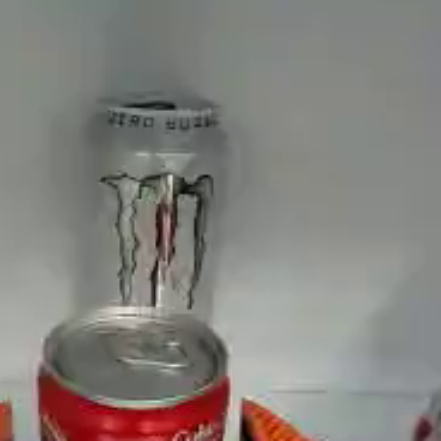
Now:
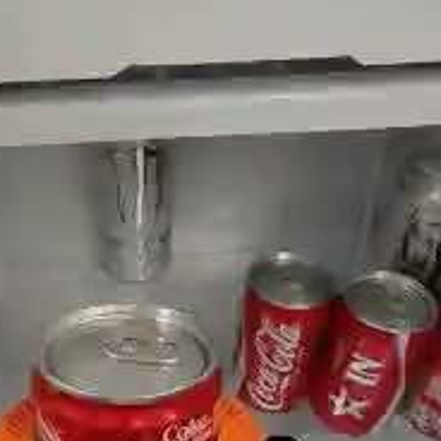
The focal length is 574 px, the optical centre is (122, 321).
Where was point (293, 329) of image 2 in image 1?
out of view
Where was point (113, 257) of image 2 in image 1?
hidden
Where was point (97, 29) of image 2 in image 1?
out of view
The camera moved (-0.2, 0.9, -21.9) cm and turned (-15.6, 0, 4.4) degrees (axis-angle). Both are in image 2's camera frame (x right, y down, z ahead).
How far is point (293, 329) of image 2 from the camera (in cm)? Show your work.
In image 1: out of view, so can't triangulate
Depth by eye ~ 34.9 cm
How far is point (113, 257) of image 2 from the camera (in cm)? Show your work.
In image 1: hidden, so can't triangulate
Depth by eye ~ 52.0 cm
